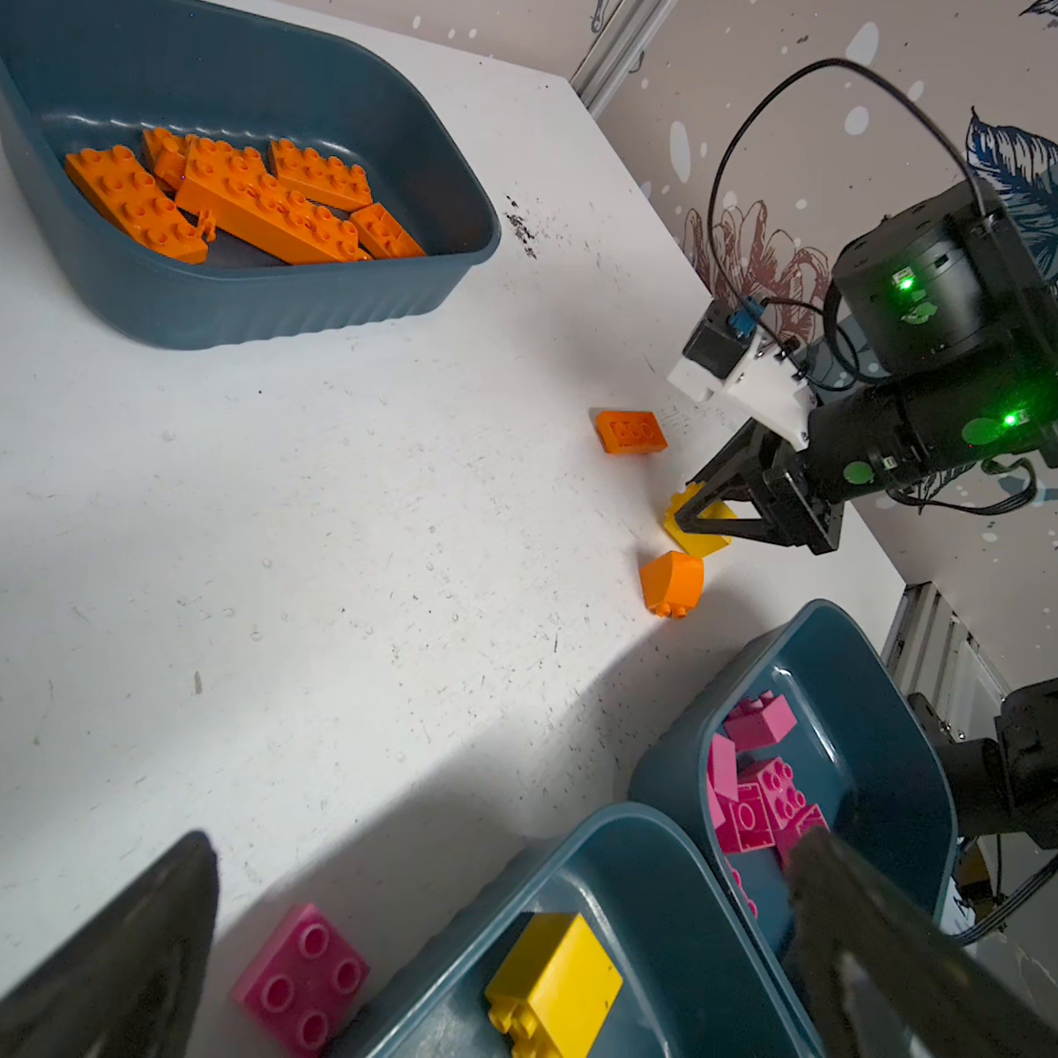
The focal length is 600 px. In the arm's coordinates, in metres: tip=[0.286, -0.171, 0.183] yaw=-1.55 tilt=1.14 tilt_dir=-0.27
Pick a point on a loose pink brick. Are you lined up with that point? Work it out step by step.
Loose pink brick: at (302, 975)
Where the gripper would land if it went straight down: (244, 911)
Gap right in the picture: about 0.018 m
Gap up in the picture: about -0.017 m
Picture right, in the arm's axes = (cos(yaw), sin(yaw)) = (cos(-1.55), sin(-1.55)) = (0.021, -1.000)
Picture up, in the arm's axes = (-sin(yaw), cos(yaw)) = (1.000, 0.021)
Move = gap right * picture right + gap up * picture up = 0.018 * (0.021, -1.000) + (-0.017) * (1.000, 0.021) = (-0.017, -0.018) m
Goal = tip + move = (0.286, -0.171) + (-0.017, -0.018) = (0.269, -0.189) m
Distance to move = sqrt((-0.017)^2 + (-0.018)^2) = 0.025 m
Lined up (within 0.02 m)? 0.025 >= 0.02, so no
